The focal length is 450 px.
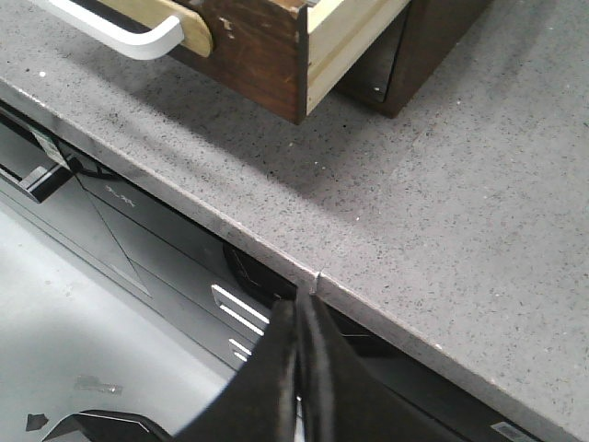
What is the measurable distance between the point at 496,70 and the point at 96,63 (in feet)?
1.316

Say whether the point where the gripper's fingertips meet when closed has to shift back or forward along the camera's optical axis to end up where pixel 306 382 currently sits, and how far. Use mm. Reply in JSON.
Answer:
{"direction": "back", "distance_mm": 27}

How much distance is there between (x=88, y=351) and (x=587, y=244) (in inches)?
48.17

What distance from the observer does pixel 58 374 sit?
119.7 cm

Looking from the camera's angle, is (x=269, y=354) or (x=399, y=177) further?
(x=399, y=177)

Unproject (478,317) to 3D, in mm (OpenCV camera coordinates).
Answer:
(131, 75, 321)

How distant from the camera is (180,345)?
4.086 ft

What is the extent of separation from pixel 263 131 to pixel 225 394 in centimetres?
35.3

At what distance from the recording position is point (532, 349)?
12.19 inches

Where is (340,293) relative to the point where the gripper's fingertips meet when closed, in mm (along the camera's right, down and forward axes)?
(34, 30, 221)

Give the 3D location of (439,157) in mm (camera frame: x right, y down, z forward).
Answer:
(129, -46, 398)

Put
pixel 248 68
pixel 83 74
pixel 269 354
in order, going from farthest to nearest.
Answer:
1. pixel 83 74
2. pixel 248 68
3. pixel 269 354

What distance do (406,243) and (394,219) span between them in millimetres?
23

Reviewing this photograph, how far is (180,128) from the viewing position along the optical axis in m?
0.411

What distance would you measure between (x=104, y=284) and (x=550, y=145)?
1.240 m

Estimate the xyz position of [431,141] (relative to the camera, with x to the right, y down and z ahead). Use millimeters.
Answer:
(125, -62, 408)

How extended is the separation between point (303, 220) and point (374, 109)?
5.39 inches

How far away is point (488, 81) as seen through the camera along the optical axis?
1.485ft

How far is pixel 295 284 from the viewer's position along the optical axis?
0.367 metres

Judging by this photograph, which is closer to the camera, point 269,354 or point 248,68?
point 269,354

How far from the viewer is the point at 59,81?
44.0 cm

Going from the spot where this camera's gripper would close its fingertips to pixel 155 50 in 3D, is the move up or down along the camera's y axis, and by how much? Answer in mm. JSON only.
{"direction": "up", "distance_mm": 121}

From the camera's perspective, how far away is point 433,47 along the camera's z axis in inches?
16.02

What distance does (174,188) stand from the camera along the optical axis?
0.379m

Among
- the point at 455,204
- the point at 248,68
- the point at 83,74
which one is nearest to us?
the point at 248,68

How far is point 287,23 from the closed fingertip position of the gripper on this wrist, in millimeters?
159

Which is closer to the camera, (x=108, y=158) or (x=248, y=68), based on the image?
(x=248, y=68)
